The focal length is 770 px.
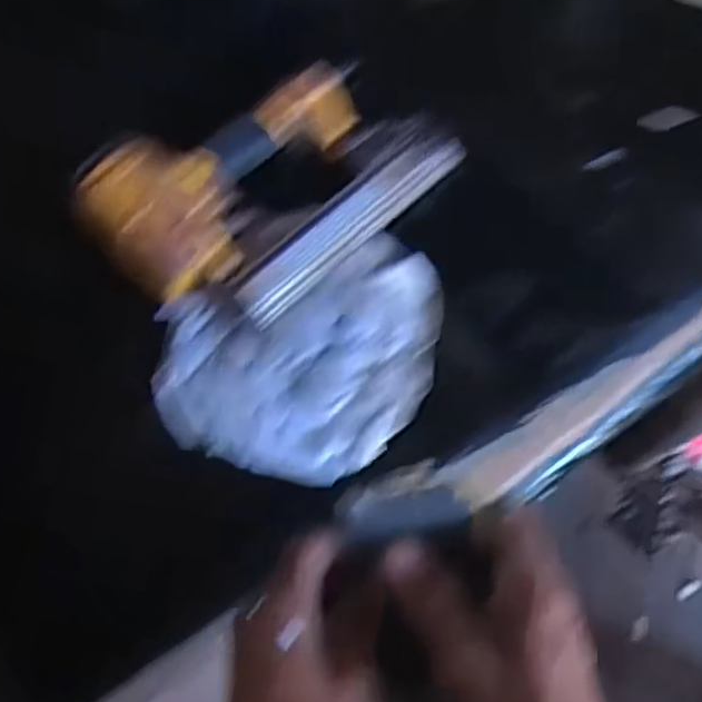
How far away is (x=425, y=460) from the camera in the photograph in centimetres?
51.5

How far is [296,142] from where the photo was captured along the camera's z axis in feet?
1.85

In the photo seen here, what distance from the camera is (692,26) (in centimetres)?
63.2

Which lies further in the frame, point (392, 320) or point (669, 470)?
point (669, 470)

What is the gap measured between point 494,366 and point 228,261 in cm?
19.5

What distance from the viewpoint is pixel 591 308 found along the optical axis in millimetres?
547

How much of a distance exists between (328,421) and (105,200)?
20.3 centimetres

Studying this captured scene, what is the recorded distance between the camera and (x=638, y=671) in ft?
3.88

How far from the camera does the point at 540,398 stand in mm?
534

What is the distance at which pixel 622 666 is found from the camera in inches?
46.52

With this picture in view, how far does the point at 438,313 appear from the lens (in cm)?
53.8

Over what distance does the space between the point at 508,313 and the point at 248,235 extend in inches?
7.49

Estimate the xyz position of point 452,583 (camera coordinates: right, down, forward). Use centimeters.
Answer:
(4.1, 9.4, 31.1)

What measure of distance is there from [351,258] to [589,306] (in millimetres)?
173

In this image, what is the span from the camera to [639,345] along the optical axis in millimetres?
549

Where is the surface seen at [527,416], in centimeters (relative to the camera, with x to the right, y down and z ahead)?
(12.2, 4.5, 53.1)

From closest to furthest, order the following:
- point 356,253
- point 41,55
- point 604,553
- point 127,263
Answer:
point 127,263, point 356,253, point 604,553, point 41,55

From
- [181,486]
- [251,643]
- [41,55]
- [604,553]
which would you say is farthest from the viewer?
[41,55]

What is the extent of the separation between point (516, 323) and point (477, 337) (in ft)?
0.10

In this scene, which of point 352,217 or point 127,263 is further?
point 352,217

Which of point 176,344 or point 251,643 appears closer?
point 251,643

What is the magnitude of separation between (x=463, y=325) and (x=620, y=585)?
873 mm

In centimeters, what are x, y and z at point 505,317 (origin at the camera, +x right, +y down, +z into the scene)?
(10.9, -2.3, 53.8)
